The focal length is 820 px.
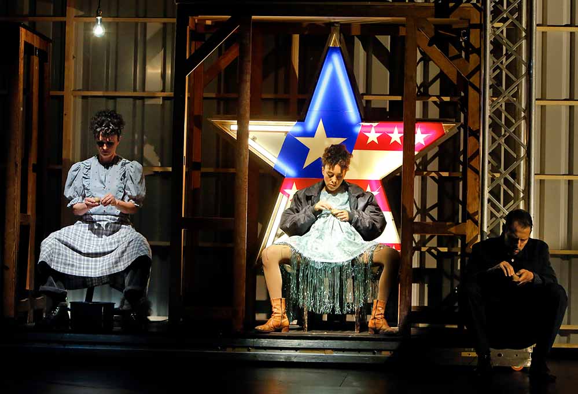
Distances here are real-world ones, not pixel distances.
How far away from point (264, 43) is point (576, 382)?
4.11 m

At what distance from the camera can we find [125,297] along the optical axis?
6.69 meters

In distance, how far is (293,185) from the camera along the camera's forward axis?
700 cm

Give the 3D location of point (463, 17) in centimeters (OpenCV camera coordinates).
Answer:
(148, -152, 700)

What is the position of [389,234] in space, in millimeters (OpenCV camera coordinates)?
(853, 321, 6988)

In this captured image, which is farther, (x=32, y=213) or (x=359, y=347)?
(x=32, y=213)

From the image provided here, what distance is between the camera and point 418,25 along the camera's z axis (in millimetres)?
6598

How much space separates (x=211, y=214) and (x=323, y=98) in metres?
1.69

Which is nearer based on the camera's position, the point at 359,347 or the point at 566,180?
the point at 359,347

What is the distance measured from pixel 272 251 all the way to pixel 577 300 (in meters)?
2.98

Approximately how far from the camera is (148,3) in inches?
312

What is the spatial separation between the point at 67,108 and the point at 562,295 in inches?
191

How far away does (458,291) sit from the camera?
5867 mm

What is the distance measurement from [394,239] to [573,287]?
1868mm

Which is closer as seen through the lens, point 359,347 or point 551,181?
point 359,347

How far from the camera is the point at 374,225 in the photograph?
21.9 feet

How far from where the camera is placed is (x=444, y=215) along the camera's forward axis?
7652 mm

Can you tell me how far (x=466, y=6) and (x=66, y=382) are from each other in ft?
14.5

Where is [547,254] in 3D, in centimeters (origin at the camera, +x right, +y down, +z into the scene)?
(182, 41, 581)

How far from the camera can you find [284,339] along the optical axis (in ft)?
20.9

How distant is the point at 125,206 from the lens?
6.84 meters
